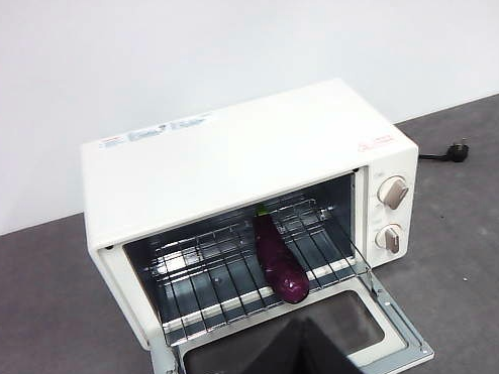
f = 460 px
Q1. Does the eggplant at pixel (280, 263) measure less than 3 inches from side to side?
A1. yep

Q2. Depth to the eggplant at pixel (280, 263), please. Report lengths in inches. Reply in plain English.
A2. The depth of the eggplant at pixel (280, 263) is 20.3 inches.

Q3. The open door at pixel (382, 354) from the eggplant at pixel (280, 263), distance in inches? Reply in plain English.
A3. The segment joining the open door at pixel (382, 354) and the eggplant at pixel (280, 263) has a length of 5.9 inches.

